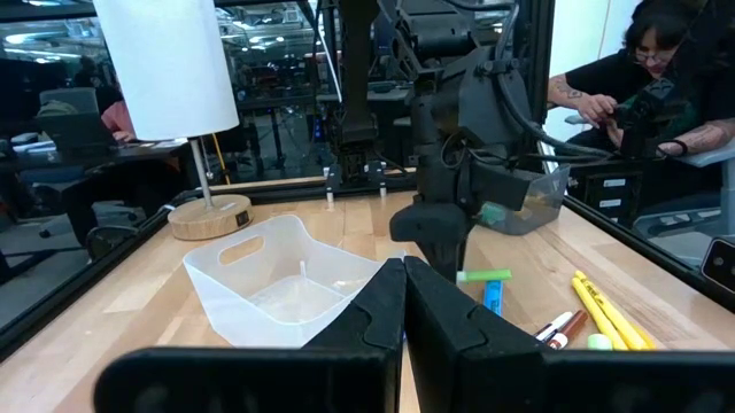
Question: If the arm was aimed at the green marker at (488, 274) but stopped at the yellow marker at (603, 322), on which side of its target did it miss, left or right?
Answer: Right

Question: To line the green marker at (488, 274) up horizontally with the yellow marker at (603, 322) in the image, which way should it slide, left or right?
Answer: Right

